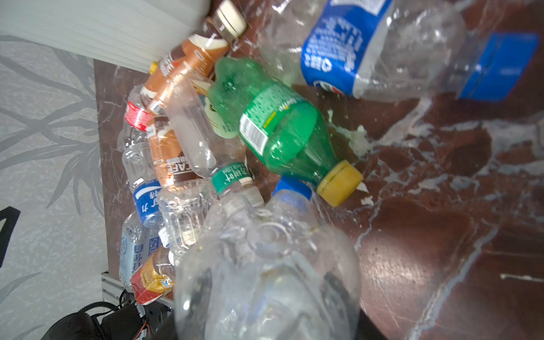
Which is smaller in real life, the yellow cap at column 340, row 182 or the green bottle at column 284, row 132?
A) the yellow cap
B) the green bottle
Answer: A) the yellow cap
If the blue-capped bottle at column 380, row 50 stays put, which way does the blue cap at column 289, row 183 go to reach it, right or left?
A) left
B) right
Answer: B) right
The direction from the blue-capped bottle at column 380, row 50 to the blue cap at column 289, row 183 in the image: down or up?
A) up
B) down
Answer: B) down
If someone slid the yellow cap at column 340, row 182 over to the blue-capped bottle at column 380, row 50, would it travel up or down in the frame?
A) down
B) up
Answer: B) up
